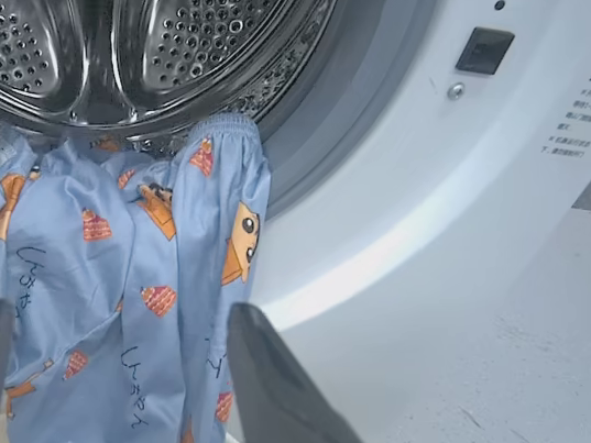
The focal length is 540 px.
### Estimate the camera's range to the point at (385, 264). I need it in centimetres. Number only.
37.6

### Could you estimate how far the point at (480, 33) is from the camera in centimetres? Number only.
30.1

### How far does the point at (249, 129) lie from the point of view of this shot in centimetres? Number only.
34.2

### What is the distance between the camera and the point at (105, 269) in centimetres? Number only.
30.8

